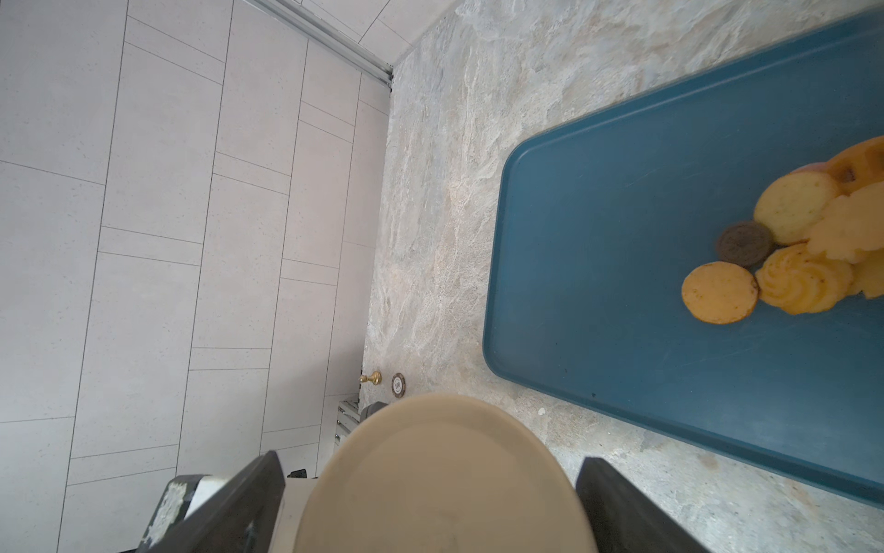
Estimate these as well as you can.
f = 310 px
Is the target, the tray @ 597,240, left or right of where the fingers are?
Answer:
Right.
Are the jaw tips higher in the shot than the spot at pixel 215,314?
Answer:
No.
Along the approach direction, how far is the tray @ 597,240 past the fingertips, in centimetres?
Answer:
About 23.6 cm.
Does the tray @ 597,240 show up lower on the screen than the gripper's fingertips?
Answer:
No.
